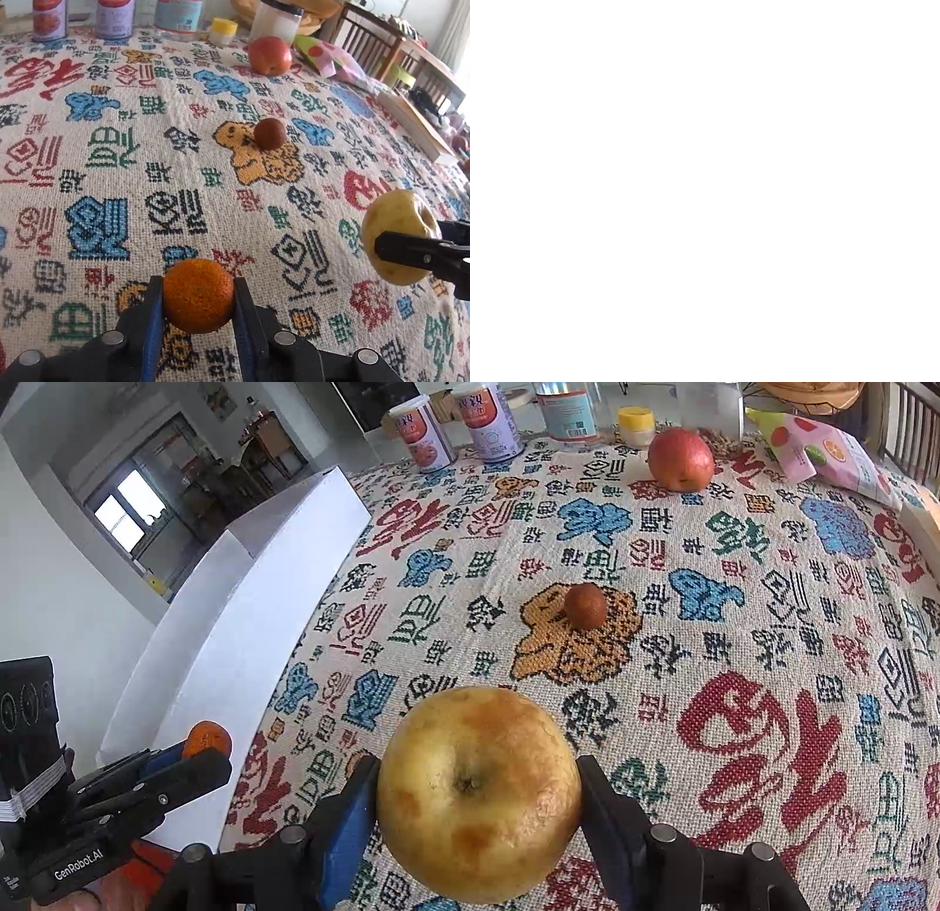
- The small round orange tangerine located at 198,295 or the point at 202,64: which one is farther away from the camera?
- The farther one is the point at 202,64.
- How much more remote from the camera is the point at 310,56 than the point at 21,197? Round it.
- by 0.34 m
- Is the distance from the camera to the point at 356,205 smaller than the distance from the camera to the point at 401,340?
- no
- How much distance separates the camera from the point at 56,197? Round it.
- The depth is 0.17 m.
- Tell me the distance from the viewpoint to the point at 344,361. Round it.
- Looks like 0.07 m.
